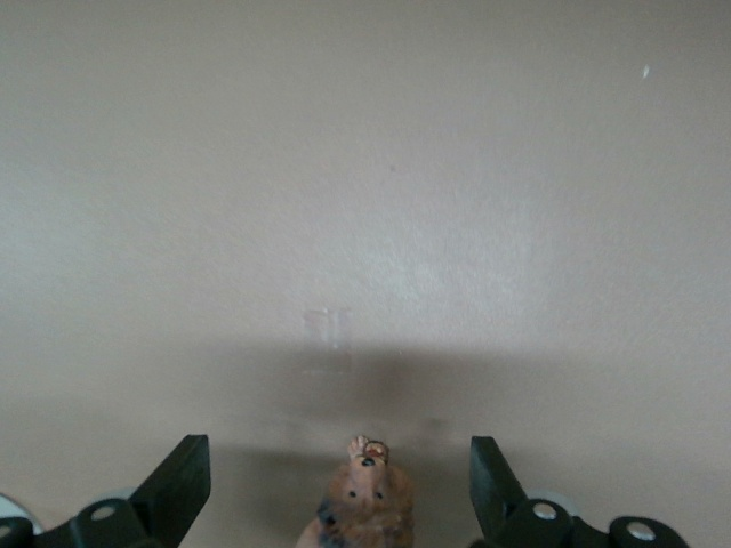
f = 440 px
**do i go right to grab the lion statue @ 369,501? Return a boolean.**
True

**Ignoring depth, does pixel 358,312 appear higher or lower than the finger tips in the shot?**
Higher

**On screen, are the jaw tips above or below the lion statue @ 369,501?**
Above

